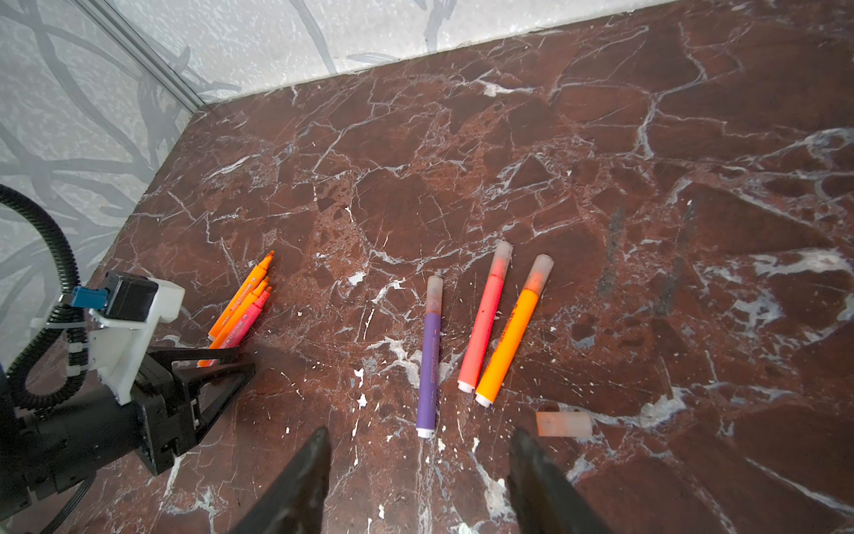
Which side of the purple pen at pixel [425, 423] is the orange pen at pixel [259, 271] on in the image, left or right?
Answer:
Left.
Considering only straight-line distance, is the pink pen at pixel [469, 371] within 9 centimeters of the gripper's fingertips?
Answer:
No.
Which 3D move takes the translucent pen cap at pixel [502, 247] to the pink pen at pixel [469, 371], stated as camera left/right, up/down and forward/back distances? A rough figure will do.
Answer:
Left 4 centimeters, down 10 centimeters, back 4 centimeters.
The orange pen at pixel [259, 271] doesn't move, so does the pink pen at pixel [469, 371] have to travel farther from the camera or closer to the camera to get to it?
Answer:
Farther.
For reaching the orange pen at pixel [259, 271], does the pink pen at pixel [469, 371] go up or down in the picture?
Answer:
Up.
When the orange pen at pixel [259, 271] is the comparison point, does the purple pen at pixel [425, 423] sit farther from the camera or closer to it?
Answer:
Closer.
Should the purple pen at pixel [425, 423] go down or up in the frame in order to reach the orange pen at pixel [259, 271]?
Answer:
Up.
